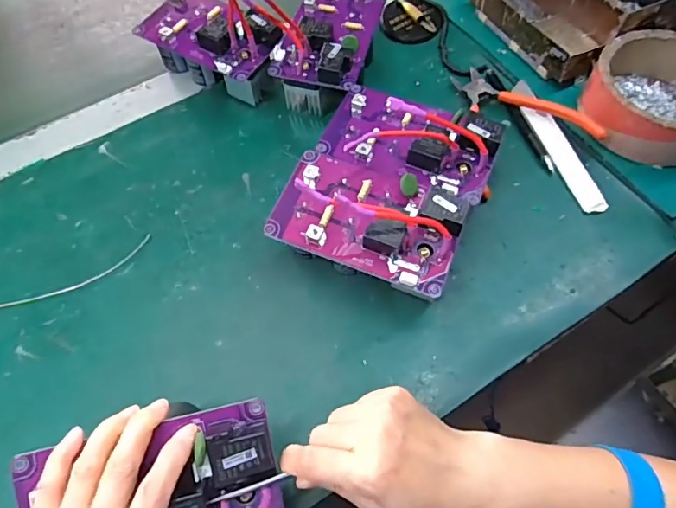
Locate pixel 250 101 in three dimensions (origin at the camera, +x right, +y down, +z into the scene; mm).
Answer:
(-90, -155, 486)

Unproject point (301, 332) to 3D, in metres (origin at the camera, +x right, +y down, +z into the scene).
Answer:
(-0.030, 0.061, 0.390)

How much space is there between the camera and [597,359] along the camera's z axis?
3.389ft

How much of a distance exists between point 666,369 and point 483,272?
0.78 meters

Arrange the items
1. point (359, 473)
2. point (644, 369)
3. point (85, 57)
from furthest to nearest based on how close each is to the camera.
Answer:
point (644, 369) > point (85, 57) > point (359, 473)

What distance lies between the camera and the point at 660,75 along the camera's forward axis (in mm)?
496

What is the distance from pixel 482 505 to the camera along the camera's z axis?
280mm

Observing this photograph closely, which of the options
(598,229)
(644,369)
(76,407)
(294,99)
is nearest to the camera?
(76,407)

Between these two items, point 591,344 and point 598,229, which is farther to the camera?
point 591,344

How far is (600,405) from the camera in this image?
1056mm

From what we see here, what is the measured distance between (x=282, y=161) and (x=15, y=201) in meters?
0.26

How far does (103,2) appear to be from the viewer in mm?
590

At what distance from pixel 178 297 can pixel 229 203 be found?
0.318 feet

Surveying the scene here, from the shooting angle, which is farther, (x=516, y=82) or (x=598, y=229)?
(x=516, y=82)

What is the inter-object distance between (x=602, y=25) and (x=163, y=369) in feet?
1.63

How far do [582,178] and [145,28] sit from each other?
445 millimetres

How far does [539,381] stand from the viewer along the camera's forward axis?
1.13m

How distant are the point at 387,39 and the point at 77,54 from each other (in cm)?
35.9

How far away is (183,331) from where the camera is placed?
1.288 ft

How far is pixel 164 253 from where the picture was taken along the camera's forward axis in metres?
0.43

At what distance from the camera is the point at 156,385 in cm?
37.3

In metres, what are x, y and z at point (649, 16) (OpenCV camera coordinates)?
(0.292, -0.224, 0.451)

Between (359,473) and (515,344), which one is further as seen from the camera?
(515,344)
